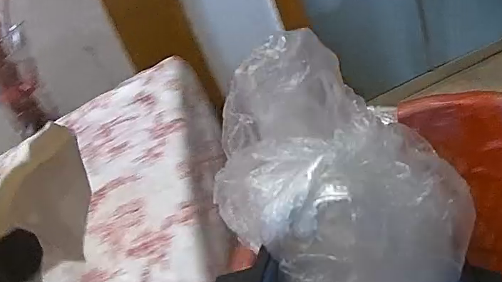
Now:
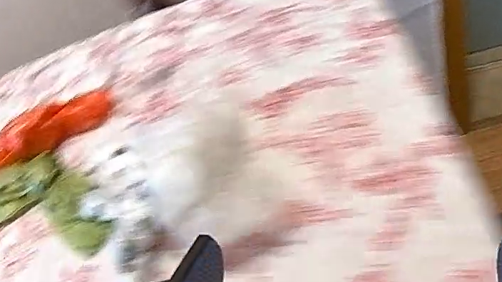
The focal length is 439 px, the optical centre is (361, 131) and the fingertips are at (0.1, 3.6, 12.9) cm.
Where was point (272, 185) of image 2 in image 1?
[82, 261]
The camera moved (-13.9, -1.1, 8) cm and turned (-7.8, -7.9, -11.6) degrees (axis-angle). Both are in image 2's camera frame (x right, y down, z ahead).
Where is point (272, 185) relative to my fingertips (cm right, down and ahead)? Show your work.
Match in image 1: (82, 261)
Lens distortion: too large to triangulate
Depth by eye ~ 22.9 cm
Right of the camera ~ -4.8 cm
Down from the camera ~ 2.9 cm
Offset = (right, down, depth) - fingertips = (-4.8, 2.9, 22.9) - (0.1, 3.6, 12.9) = (-4.9, -0.7, 10.0) cm
Between the fingers? no
